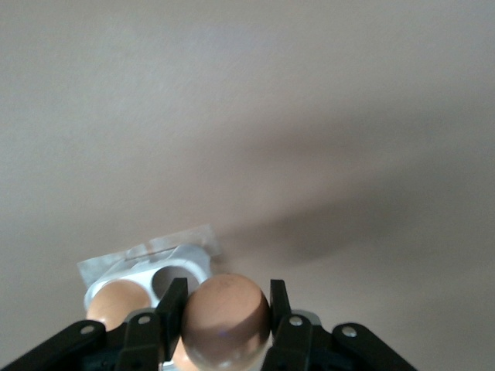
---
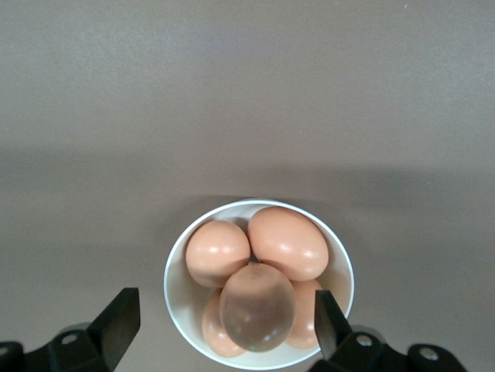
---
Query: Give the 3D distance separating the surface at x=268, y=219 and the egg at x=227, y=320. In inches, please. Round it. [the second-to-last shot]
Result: Looks like 5 inches.
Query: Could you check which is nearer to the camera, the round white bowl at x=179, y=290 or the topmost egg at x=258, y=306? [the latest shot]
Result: The topmost egg, I think.
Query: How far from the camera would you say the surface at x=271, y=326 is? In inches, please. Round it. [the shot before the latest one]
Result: About 5 inches from the camera.
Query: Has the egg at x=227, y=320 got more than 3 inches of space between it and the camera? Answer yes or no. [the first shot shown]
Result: Yes.
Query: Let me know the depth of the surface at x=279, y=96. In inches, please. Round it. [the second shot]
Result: The camera is 8 inches from the surface at x=279, y=96.
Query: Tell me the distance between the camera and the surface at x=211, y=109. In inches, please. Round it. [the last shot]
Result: Approximately 8 inches.
